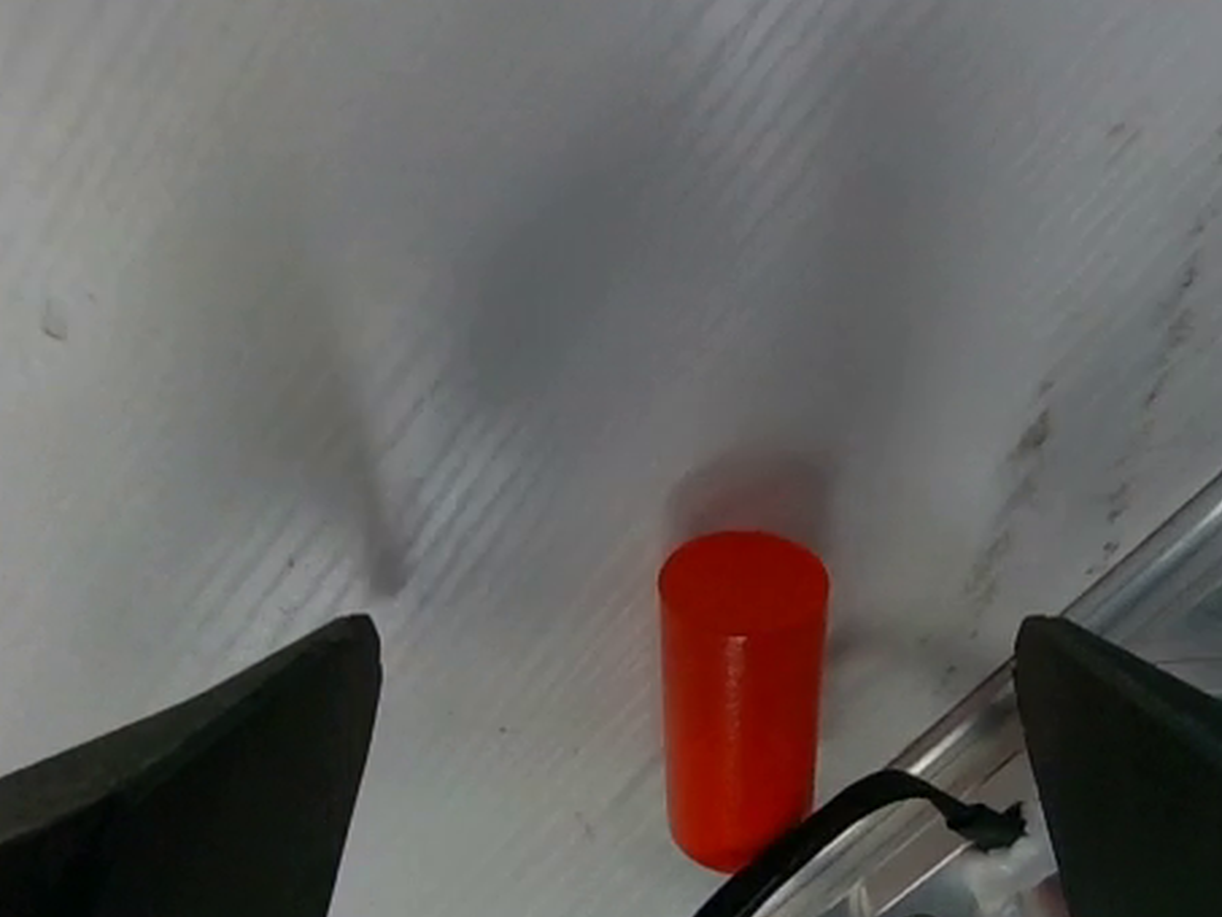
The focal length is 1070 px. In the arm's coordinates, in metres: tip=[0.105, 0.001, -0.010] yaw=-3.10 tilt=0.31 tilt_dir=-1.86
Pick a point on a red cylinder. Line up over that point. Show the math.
Red cylinder: at (743, 597)
Going straight down, the gripper lands at: (705, 621)
Gap right in the image ~ 0.004 m
Gap up in the image ~ 0.011 m
Image right, in the arm's axes = (cos(yaw), sin(yaw)) = (cos(-3.10), sin(-3.10)) = (-0.999, -0.042)
Image up, in the arm's axes = (-sin(yaw), cos(yaw)) = (0.042, -0.999)
Move = gap right * image right + gap up * image up = 0.004 * (-0.999, -0.042) + 0.011 * (0.042, -0.999) = (-0.004, -0.011) m
New position = tip + move = (0.105, 0.001) + (-0.004, -0.011) = (0.101, -0.010) m
Length of the move = sqrt((-0.004)**2 + (-0.011)**2) = 0.012 m
Already lined up (within 0.02 m)? 0.012 < 0.02, so yes
